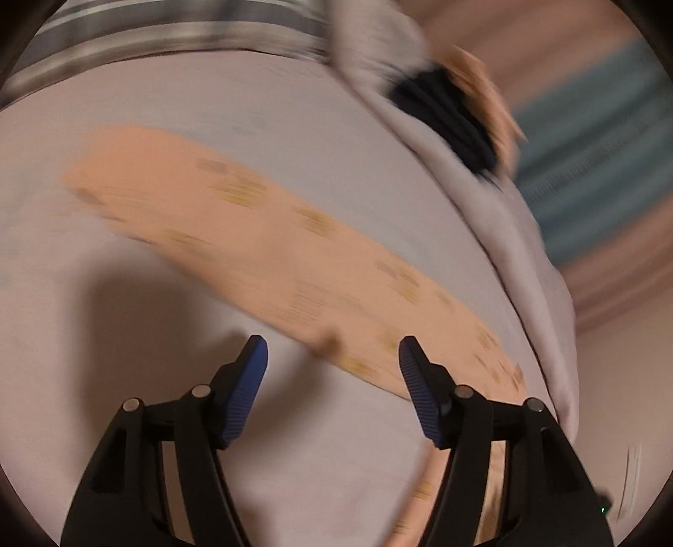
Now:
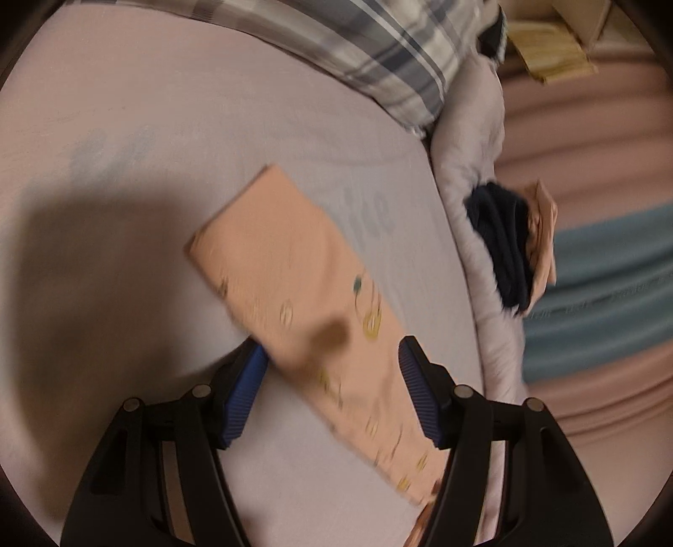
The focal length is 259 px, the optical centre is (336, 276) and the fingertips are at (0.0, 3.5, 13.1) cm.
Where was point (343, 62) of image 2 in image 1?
[186, 37]
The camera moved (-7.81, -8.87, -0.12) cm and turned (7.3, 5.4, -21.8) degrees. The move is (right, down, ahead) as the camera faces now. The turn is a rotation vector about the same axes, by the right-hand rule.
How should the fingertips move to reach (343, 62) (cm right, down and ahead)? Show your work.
Match in image 1: (186, 37)
Lens distortion: too large to triangulate
Depth ≈ 18.1 cm
Right of the camera ≈ 0.6 cm
Down from the camera ≈ -20.0 cm
Offset = (right, down, depth) - fingertips = (0.6, -20.0, 18.1) - (0.0, 3.5, 13.1) = (0.6, -23.5, 5.0) cm
Is that point where the fingertips would close? no
